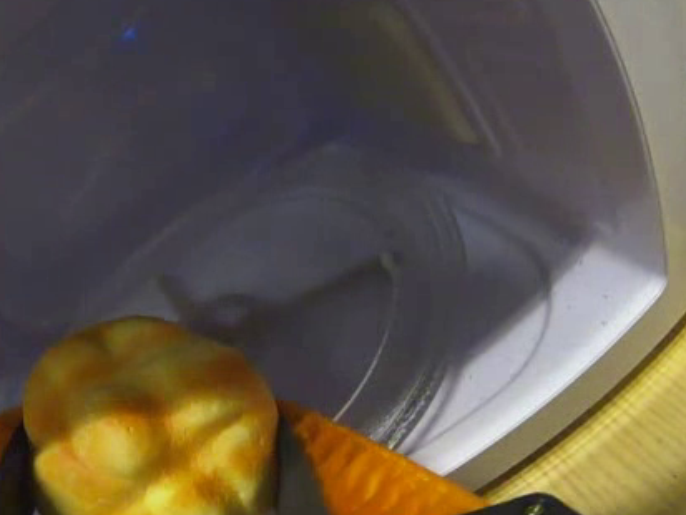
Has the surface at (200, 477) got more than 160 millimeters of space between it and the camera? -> No
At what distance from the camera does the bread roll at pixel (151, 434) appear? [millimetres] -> Looks like 106 millimeters.
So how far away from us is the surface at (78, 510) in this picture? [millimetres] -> I'd say 100 millimeters.
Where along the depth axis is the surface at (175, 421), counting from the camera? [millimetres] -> Around 111 millimeters.
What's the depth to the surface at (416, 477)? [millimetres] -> About 108 millimeters from the camera.
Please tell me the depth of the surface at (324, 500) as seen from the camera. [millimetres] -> Close to 97 millimeters.
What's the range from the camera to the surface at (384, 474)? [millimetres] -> The depth is 109 millimeters.
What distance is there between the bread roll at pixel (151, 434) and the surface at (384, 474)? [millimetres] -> The distance is about 51 millimeters.
